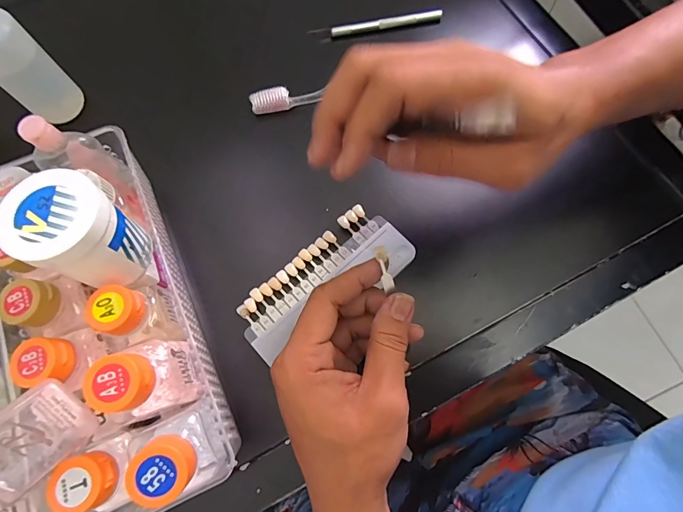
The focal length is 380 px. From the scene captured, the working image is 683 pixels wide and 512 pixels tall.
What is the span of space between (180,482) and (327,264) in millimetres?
180

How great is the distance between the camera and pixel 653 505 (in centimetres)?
23.3

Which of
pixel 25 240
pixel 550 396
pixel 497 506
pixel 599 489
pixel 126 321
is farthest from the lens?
pixel 550 396

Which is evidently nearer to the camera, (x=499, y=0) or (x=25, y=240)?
(x=25, y=240)

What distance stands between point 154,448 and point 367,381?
0.378 feet

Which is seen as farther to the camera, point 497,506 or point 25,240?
point 497,506

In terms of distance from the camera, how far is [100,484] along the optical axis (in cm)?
20.7

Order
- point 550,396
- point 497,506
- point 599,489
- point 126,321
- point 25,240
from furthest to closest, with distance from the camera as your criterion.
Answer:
1. point 550,396
2. point 497,506
3. point 599,489
4. point 126,321
5. point 25,240

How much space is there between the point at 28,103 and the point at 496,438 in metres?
0.547

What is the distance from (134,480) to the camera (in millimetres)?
183

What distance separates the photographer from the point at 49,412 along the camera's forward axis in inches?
8.10

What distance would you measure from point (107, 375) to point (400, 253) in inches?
8.49

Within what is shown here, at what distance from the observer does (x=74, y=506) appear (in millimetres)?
201

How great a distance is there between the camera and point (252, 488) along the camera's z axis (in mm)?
260

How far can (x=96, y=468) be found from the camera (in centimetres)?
21.0

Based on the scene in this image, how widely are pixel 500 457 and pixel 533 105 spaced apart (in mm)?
339

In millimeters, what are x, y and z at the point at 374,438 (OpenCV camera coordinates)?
(19, 101, 205)

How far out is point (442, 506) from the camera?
357 mm

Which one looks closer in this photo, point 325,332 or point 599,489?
point 325,332

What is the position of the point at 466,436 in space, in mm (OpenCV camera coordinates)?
(136, 195, 398)

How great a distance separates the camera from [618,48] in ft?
0.753

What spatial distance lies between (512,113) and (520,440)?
339 mm

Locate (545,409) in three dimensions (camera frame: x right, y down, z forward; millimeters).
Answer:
(215, 162, 387)
